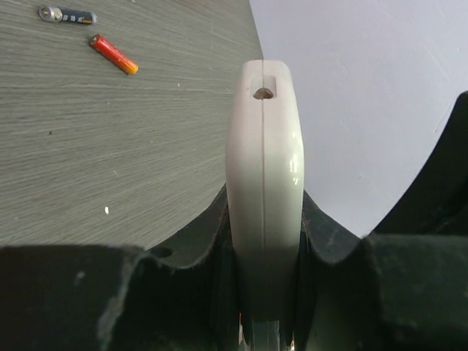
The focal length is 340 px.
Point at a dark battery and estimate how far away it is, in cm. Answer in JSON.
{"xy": [49, 14], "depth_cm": 21.7}
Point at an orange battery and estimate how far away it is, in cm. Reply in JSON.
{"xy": [99, 43], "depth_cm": 25.4}
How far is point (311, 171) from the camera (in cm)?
75.0
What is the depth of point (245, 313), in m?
0.089
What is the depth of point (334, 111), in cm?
72.1
